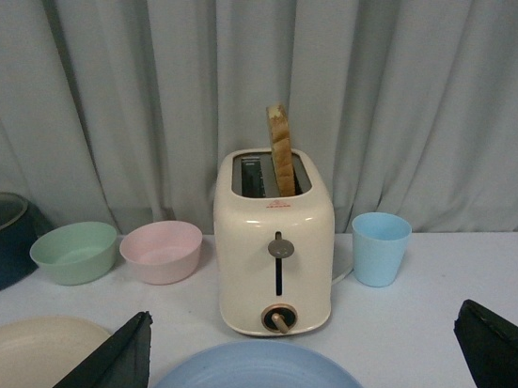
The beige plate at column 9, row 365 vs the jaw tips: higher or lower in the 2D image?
lower
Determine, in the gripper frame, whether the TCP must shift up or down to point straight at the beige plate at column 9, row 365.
down
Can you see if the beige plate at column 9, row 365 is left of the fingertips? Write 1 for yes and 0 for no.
1
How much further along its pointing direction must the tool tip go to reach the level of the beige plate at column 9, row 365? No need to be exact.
about 19 cm
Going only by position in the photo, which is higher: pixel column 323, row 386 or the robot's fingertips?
the robot's fingertips
